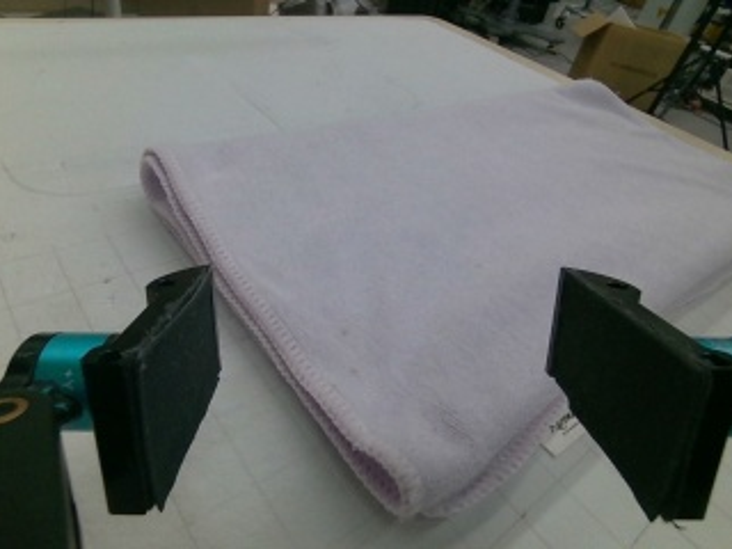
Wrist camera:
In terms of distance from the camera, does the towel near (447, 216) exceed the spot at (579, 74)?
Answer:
no
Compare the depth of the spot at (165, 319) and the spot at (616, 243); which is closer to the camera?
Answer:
the spot at (165, 319)
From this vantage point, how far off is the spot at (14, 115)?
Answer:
9.7 inches
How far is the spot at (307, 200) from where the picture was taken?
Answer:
8.8 inches
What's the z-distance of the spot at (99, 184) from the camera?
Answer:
8.6 inches
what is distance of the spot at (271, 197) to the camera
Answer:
8.6 inches
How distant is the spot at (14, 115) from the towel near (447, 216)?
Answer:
9.0 inches
